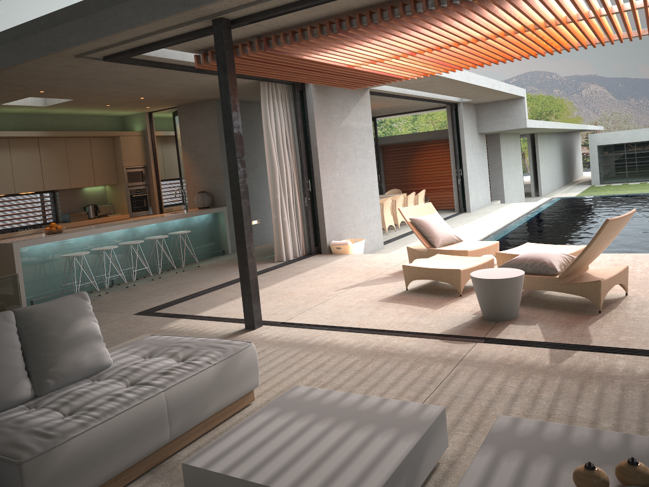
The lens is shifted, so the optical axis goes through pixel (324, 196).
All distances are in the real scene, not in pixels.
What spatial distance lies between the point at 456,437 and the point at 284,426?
0.93m

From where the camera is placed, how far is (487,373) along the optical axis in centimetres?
375

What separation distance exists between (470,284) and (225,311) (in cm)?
279

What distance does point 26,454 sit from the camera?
7.80 feet

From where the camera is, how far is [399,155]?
22472mm

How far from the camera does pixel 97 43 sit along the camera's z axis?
5.68m

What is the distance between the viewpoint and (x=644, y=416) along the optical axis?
2973mm

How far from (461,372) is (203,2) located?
3589mm

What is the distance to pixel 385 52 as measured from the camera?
6.65 m

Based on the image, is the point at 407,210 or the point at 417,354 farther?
the point at 407,210

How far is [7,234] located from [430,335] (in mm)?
7548

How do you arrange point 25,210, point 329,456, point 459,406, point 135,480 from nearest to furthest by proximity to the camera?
1. point 329,456
2. point 135,480
3. point 459,406
4. point 25,210

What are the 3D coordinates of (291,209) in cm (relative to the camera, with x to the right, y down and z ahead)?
(-54, 22, 935)

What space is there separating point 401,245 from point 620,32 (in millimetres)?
5944

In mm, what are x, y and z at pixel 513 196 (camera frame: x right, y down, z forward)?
(7159, 16, 21265)

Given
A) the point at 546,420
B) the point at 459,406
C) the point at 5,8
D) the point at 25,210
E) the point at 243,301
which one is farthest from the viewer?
the point at 25,210

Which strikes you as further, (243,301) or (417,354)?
(243,301)

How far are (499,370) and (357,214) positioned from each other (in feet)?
22.5

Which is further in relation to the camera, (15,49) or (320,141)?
(320,141)

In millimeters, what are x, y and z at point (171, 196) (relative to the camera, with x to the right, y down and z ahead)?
(-3614, 10, 13226)

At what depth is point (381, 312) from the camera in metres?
5.57

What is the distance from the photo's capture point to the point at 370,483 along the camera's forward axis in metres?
2.17

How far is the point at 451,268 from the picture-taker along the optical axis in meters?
5.98
